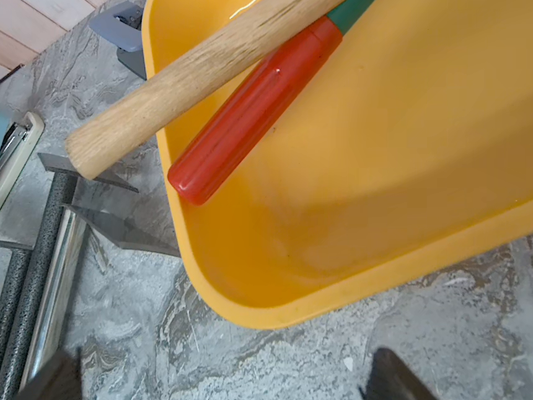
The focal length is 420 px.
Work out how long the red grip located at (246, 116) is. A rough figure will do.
111 mm
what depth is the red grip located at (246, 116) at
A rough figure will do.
210 mm
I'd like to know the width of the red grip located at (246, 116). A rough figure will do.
25 mm
